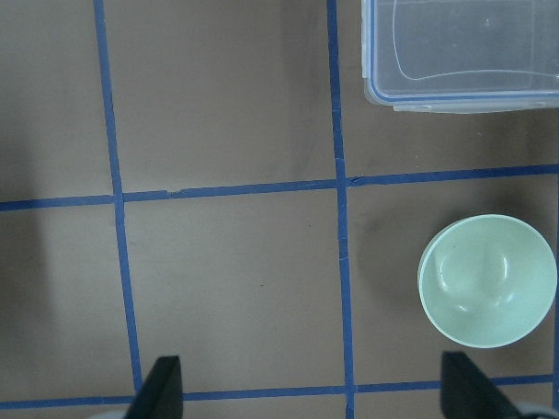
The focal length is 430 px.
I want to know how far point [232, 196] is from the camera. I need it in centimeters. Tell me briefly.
The camera sees point [232, 196] at a depth of 46.7 centimeters.

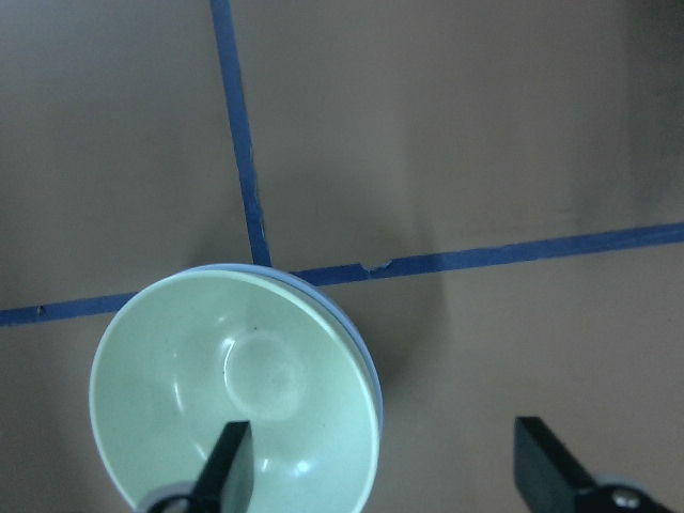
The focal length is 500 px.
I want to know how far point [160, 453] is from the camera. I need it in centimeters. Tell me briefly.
The camera sees point [160, 453] at a depth of 25.4 centimeters.

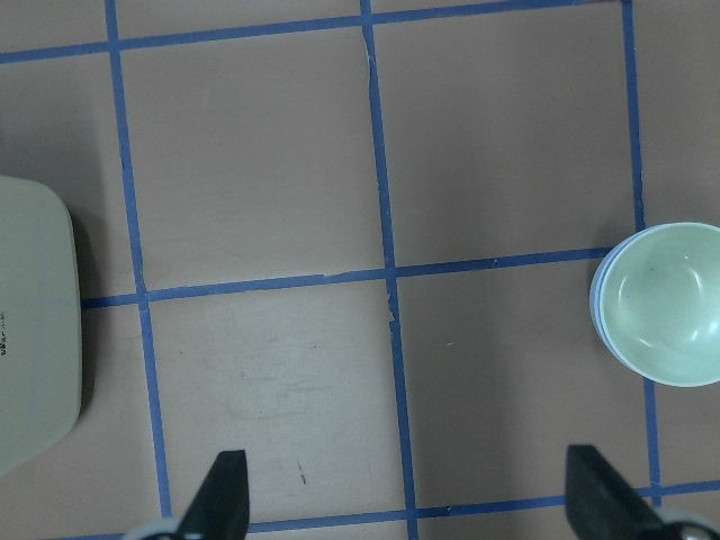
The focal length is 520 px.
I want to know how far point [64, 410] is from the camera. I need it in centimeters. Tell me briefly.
The camera sees point [64, 410] at a depth of 46.8 centimeters.

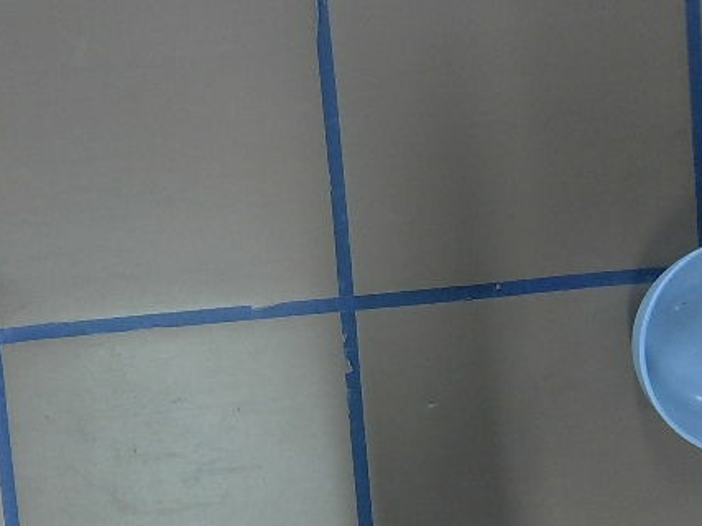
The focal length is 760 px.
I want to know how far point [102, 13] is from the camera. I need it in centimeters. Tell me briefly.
The camera sees point [102, 13] at a depth of 49.6 centimeters.

